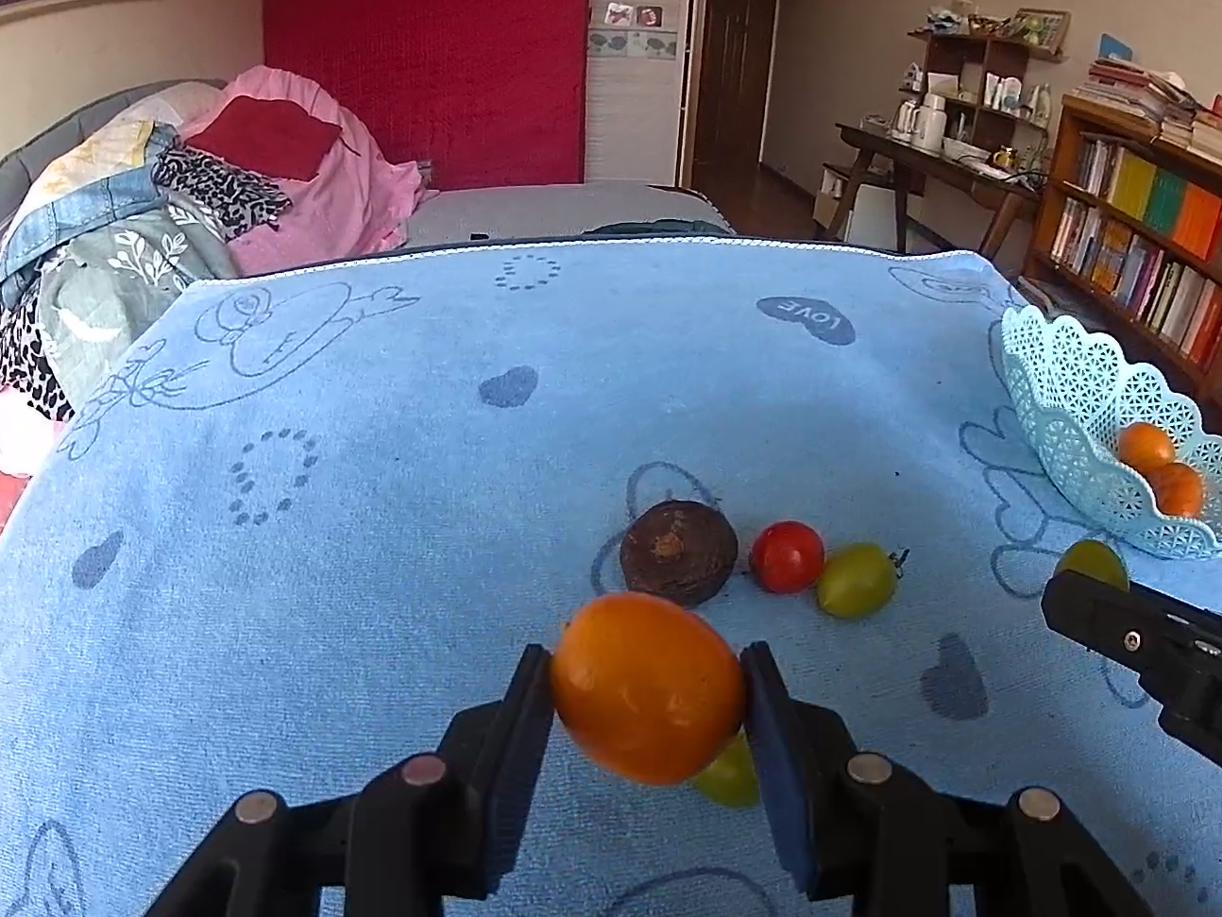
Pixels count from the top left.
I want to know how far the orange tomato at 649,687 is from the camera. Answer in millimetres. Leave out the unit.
102
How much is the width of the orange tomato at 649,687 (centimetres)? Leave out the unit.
3.9
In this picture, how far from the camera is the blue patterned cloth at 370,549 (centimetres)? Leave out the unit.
21.2
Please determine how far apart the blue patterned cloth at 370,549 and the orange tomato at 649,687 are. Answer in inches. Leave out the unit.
6.2
